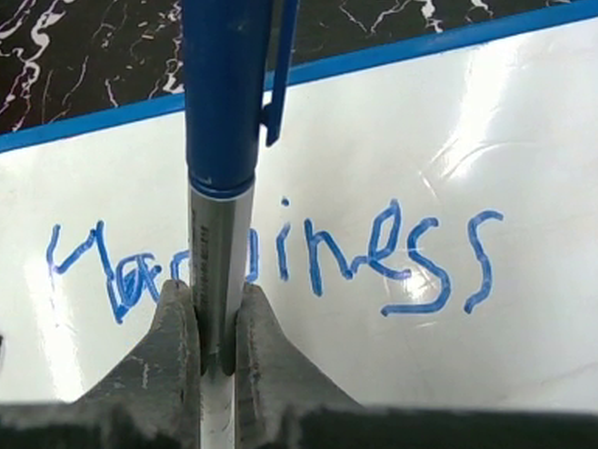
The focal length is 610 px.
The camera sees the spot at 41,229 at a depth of 0.18 metres.
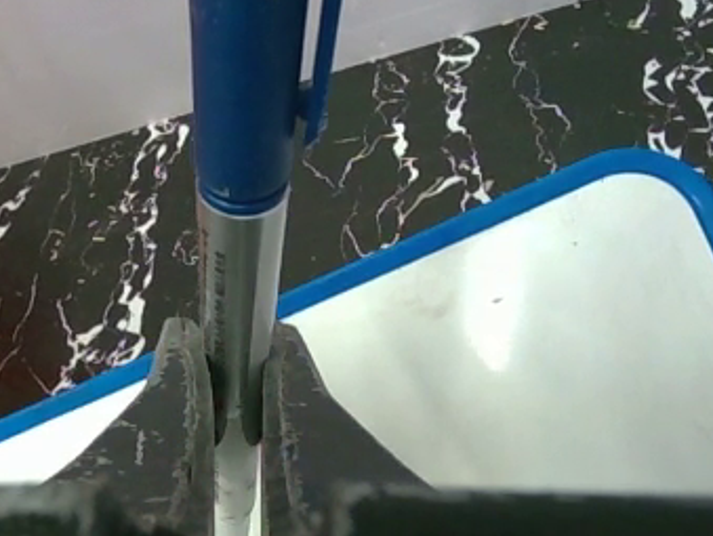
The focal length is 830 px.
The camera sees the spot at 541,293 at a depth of 0.20 metres.
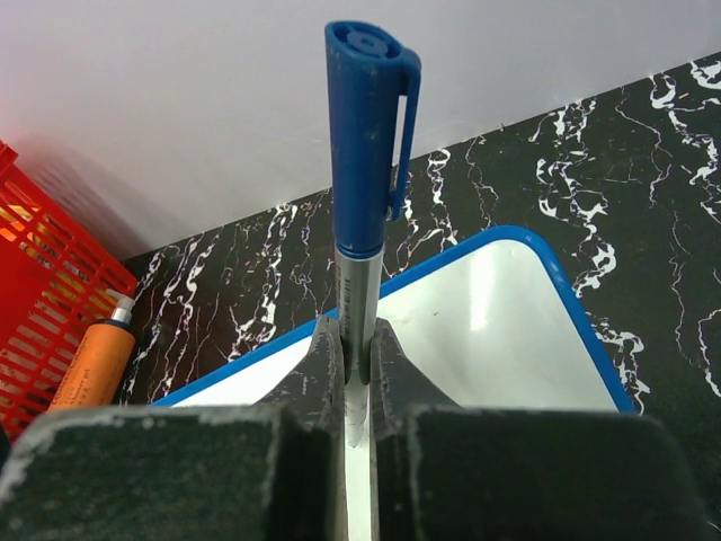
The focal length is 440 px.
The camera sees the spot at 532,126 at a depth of 0.46 metres.
